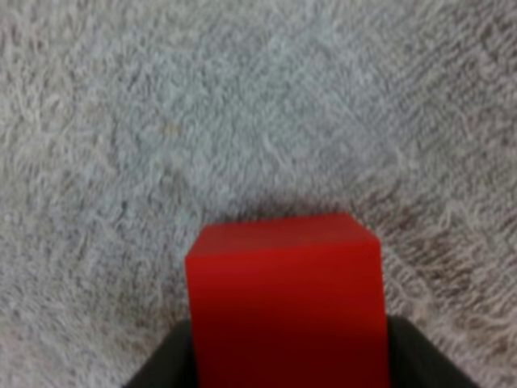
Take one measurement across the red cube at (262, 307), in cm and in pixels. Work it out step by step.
Physical size ≈ 3.8 cm
Edge pixels: (191, 313), (384, 299)
Size in pixels = √((384 − 191)² + (313 − 299)²) = 194 px
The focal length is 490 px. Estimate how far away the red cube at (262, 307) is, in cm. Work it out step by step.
Depth = focal length × physical size ÷ size in pixels = 490 × 3.8 ÷ 194 = 9.6 cm
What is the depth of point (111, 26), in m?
0.142
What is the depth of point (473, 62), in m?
0.132
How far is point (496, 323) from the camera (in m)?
0.147
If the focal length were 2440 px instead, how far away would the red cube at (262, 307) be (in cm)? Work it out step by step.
Depth = focal length × physical size ÷ size in pixels = 2440 × 3.8 ÷ 194 = 47.8 cm
